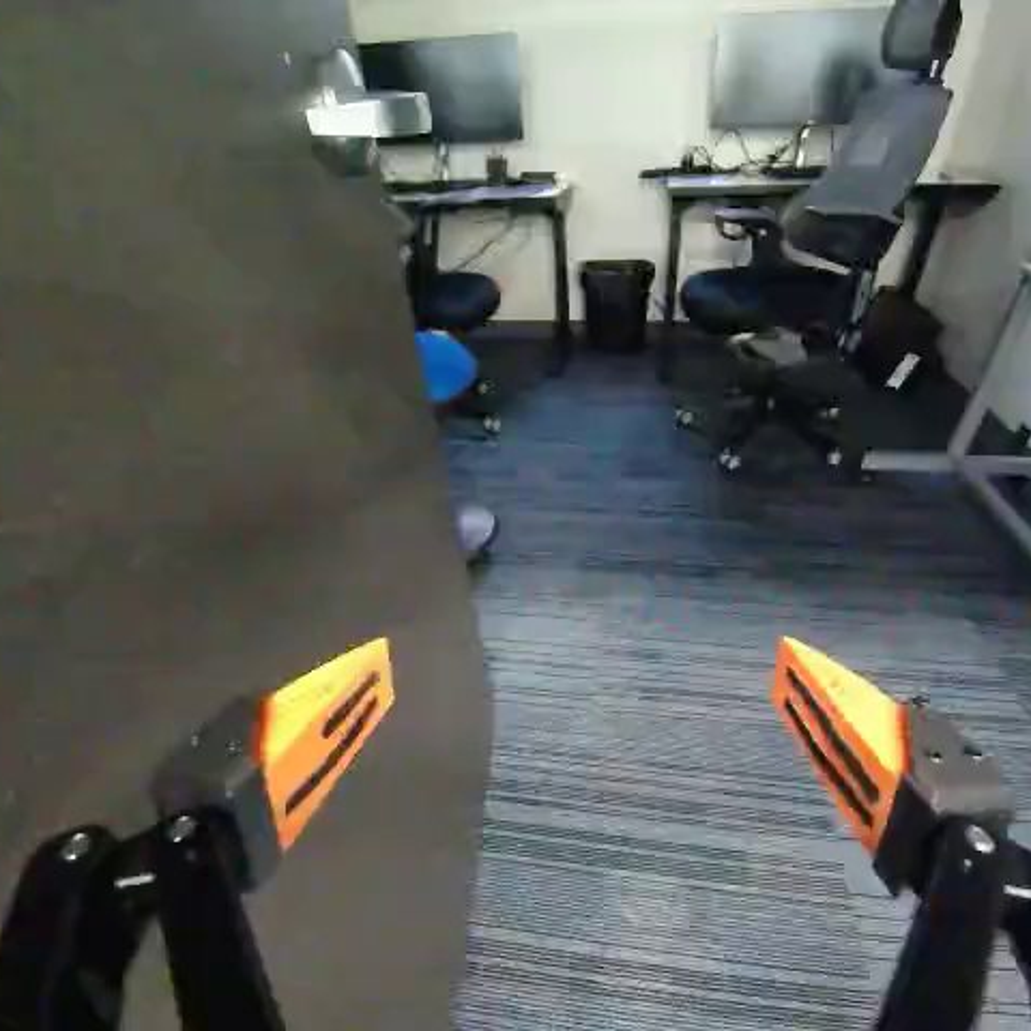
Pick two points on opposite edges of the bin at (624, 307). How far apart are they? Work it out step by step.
Actual size ≈ 31.6 cm
Edges: (585, 307), (647, 307)
Size in pixels = 647 - 585 = 62 px
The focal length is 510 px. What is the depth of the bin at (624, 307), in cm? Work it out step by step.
Depth = focal length · actual size / size in pixels = 510 · 31.6 / 62 = 259.9 cm
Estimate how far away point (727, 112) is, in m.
2.108
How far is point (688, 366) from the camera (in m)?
2.503
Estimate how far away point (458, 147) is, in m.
2.400
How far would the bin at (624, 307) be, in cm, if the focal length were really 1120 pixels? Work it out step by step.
Depth = focal length · actual size / size in pixels = 1120 · 31.6 / 62 = 570.8 cm
